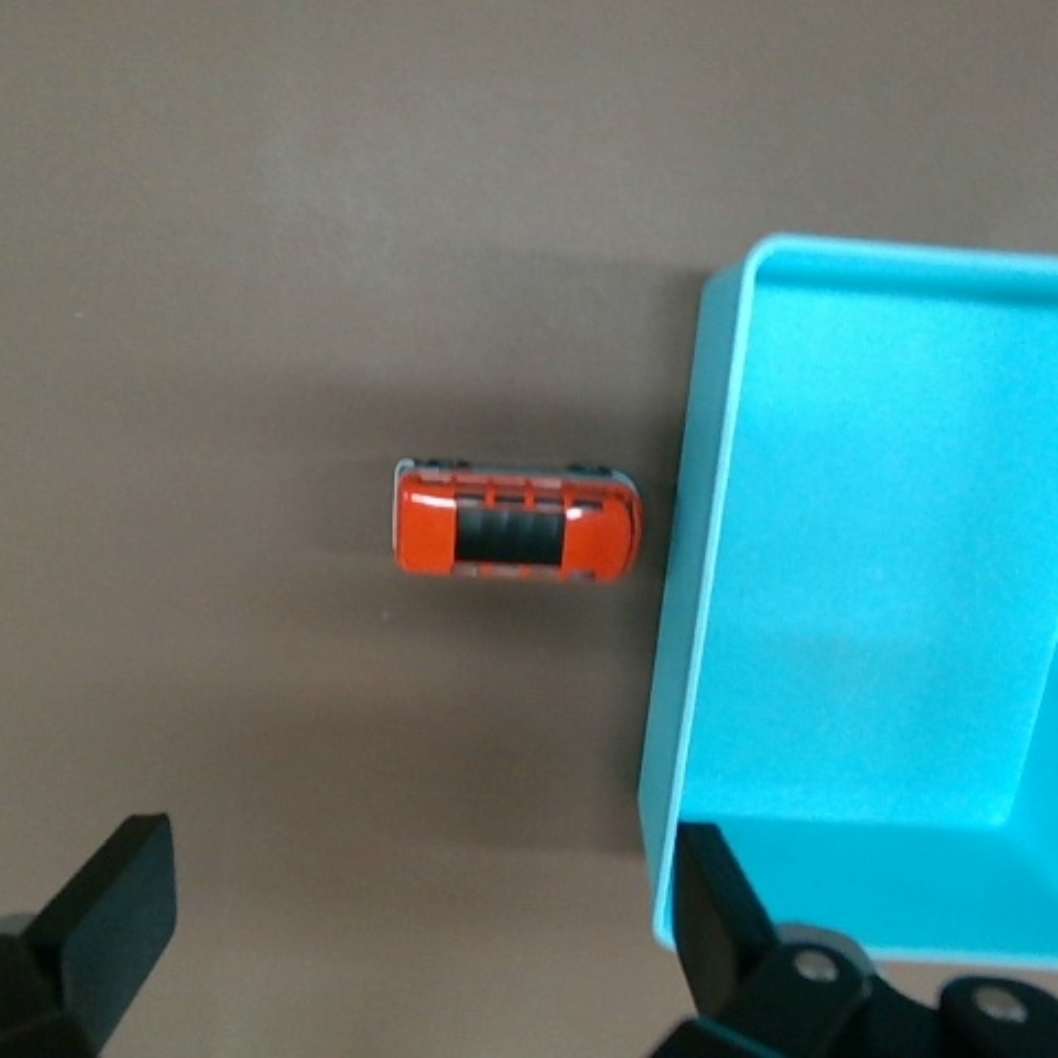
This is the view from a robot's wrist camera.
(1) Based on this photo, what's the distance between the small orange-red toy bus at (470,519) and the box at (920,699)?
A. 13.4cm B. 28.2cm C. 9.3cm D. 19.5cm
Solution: B.
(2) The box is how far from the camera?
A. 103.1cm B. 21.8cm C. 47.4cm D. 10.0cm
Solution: C.
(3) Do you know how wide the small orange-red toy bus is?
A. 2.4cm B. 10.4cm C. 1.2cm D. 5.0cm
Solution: D.
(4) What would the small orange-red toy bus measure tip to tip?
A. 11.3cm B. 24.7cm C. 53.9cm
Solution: A.
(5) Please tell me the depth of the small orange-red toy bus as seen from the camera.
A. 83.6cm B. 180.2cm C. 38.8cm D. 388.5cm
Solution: C.
